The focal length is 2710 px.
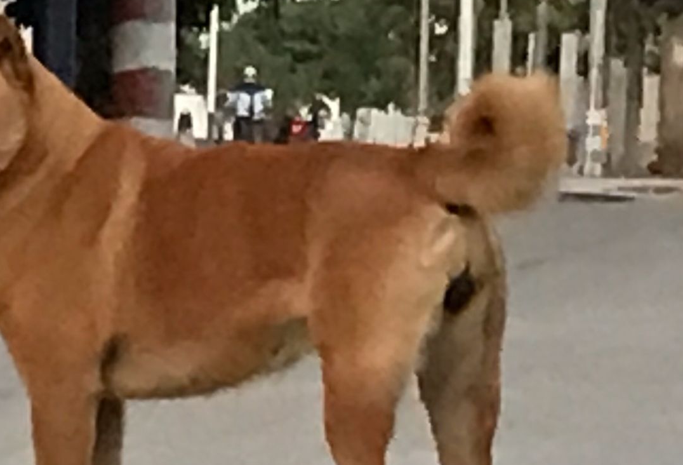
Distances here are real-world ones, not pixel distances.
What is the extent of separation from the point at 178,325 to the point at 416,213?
1.96 feet

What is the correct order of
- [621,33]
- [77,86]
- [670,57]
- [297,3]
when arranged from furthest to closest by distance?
[297,3] > [621,33] > [670,57] > [77,86]

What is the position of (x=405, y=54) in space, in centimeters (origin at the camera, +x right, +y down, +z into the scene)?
(170, -469, 7168)

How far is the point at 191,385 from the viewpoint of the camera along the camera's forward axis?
5.60 meters

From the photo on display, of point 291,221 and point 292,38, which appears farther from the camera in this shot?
point 292,38

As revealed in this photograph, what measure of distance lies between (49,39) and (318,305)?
797cm

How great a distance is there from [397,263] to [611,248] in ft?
39.3

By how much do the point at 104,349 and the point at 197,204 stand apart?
358 millimetres

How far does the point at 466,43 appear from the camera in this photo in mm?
45601

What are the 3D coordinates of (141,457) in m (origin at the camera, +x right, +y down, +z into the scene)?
(-0.59, 0.67, 8.00)

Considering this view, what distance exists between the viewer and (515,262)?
15.8 meters

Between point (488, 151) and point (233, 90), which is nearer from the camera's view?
point (488, 151)

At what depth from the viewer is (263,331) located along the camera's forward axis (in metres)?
5.50

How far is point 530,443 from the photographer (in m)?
8.40

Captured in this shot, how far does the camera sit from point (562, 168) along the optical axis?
533 cm

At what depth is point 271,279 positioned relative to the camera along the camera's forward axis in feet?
18.0

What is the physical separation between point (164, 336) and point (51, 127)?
0.55m

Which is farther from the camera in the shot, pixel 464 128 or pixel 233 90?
pixel 233 90

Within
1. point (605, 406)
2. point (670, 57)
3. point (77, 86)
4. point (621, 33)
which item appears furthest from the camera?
point (621, 33)

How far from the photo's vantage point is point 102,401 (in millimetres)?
5783

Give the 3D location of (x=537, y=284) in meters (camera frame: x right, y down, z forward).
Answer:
(1.04, 0.27, 14.35)

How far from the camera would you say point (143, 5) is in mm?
13513

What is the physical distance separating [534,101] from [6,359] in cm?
540
